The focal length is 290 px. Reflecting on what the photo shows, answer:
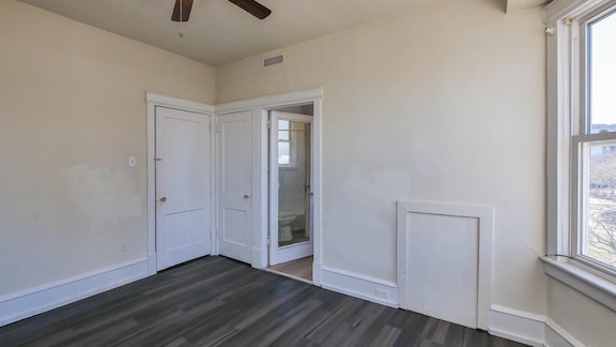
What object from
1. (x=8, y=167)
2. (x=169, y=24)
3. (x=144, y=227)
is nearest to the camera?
(x=8, y=167)

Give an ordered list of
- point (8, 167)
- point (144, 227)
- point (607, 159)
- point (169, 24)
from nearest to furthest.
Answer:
point (607, 159)
point (8, 167)
point (169, 24)
point (144, 227)

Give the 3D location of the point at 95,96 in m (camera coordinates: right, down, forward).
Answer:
(-2.23, -0.80, 2.93)

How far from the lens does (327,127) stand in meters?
3.10

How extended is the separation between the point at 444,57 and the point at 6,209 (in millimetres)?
3990

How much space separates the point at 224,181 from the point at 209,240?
0.89m

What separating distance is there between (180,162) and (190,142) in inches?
12.1

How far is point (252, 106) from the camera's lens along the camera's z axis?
369cm

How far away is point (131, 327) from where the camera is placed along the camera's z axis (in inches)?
94.4

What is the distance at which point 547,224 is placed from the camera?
2.13 metres

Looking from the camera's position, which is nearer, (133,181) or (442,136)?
(442,136)

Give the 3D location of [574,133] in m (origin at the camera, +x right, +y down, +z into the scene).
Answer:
(1.83, -0.28, 2.00)

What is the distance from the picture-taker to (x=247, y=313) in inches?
104

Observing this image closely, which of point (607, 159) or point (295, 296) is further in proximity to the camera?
point (295, 296)

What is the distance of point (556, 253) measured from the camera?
2.08m

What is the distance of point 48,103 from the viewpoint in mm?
2616

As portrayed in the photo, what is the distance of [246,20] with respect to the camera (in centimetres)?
279

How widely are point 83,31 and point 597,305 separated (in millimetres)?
4726

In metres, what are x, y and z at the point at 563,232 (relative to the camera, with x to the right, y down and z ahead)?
(1.80, 0.42, 2.06)

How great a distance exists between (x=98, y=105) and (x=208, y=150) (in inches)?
55.5

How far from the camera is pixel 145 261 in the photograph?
339cm

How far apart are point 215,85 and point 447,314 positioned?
155 inches

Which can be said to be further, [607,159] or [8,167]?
[8,167]
